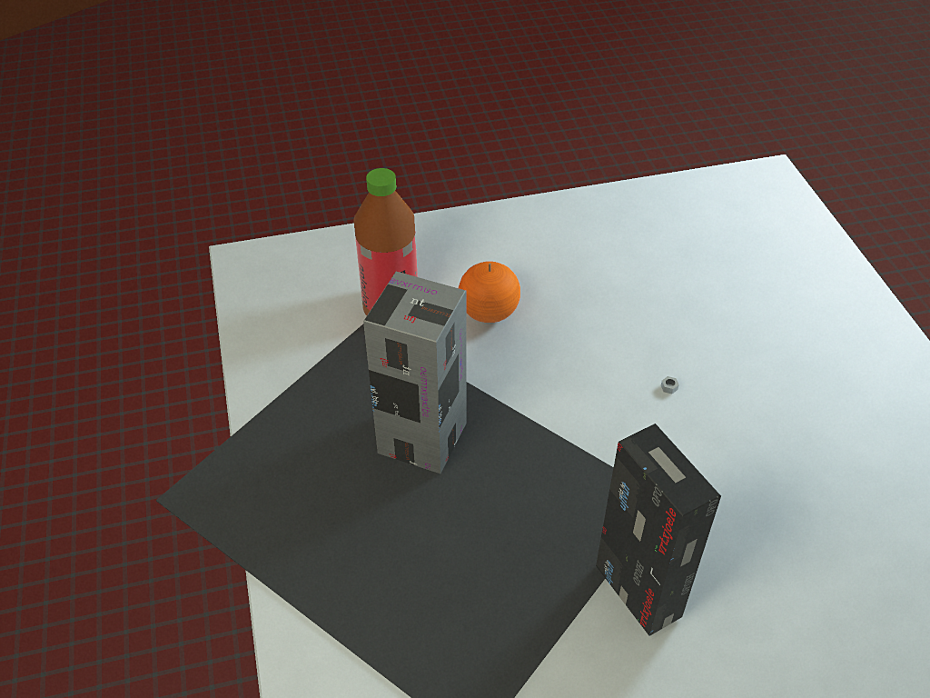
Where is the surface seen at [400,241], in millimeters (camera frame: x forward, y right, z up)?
(1056, -68, 113)

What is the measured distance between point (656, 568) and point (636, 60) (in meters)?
2.35

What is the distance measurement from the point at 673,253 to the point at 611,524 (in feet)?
1.54

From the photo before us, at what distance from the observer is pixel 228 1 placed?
3.14m

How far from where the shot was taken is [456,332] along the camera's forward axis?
90.7cm

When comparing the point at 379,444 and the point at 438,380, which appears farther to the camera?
the point at 379,444

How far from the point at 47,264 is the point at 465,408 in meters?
1.64

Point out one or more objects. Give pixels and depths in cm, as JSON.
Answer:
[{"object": "nut", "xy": [669, 382], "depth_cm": 107.7}]

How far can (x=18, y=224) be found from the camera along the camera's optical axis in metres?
2.41

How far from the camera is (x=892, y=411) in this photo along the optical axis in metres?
1.05

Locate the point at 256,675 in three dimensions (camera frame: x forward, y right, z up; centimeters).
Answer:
(163.8, -34.0, -53.2)

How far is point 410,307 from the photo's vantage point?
2.901 feet

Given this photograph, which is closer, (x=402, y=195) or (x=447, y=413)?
(x=447, y=413)

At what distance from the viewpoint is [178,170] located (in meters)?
2.55

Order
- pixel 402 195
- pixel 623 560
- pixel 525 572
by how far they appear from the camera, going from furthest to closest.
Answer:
pixel 402 195 → pixel 525 572 → pixel 623 560

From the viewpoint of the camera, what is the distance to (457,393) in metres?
0.97

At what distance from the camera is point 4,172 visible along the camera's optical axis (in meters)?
2.55

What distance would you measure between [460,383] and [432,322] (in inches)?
4.64
